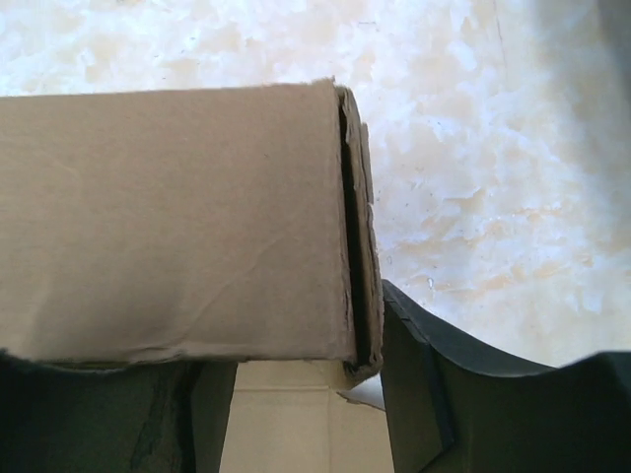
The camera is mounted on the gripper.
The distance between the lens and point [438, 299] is 0.248 m.
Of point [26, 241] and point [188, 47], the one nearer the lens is point [26, 241].
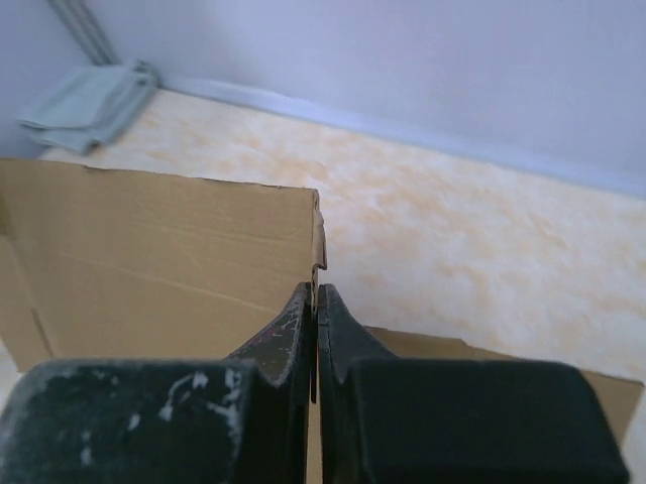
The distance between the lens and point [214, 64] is 0.626 m.
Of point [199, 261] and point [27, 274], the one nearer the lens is point [199, 261].
